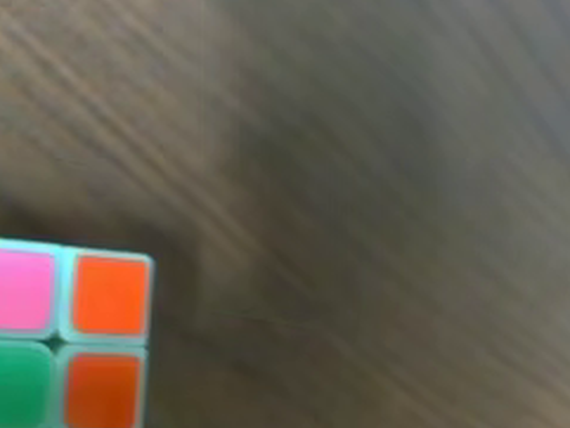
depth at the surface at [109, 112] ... 0.211 m
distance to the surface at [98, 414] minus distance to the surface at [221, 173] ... -0.083 m
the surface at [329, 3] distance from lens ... 0.253 m
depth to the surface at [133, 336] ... 0.150 m
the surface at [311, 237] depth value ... 0.241 m
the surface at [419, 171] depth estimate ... 0.266 m
